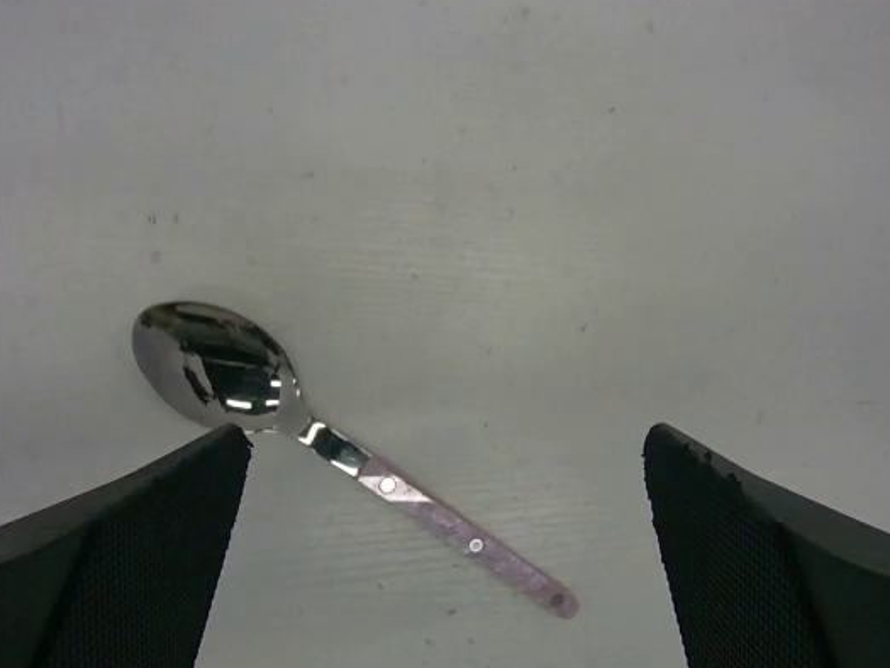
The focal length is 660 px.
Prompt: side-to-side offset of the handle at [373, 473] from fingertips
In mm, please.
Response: 32 mm to the left

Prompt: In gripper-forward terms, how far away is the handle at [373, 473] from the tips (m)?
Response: around 0.07 m

